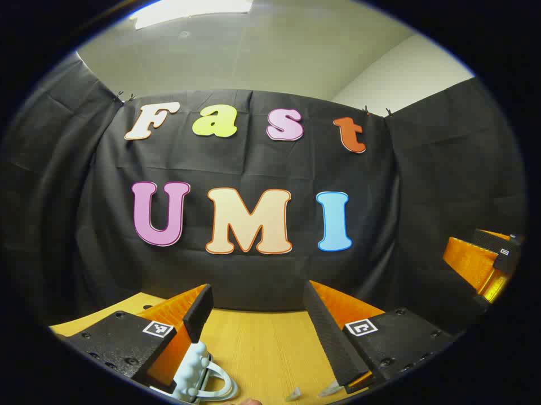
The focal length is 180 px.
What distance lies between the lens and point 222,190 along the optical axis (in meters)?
0.714

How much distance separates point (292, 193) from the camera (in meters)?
0.772

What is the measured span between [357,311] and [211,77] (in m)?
2.491

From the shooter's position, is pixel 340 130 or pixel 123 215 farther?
pixel 340 130

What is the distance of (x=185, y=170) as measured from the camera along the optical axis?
0.716 m

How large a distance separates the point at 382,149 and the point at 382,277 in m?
0.800

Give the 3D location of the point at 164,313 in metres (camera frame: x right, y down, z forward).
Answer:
(-0.062, 0.076, 0.075)

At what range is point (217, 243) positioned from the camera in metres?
0.671

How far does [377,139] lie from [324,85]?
1.488 meters

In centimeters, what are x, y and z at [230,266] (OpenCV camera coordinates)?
(-15.8, 29.2, 66.3)

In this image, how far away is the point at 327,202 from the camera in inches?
30.39

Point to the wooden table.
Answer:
[259, 343]

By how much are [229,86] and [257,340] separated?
265.0cm

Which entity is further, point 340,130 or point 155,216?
point 340,130

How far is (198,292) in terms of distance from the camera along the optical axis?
115 mm

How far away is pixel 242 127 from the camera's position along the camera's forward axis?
0.803 metres

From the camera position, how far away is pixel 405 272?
0.606m
